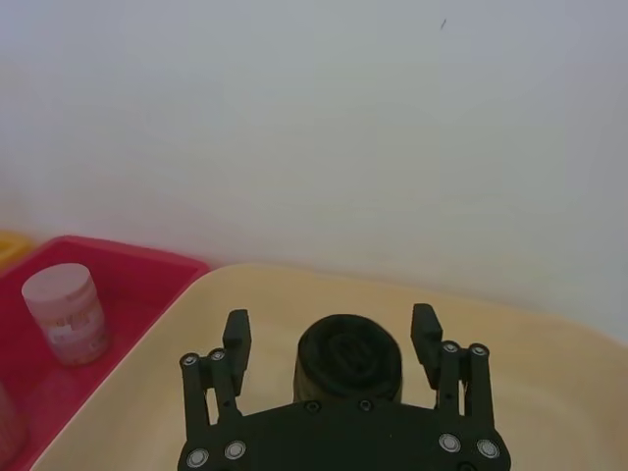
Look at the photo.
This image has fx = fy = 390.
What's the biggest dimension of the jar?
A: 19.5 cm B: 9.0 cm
B
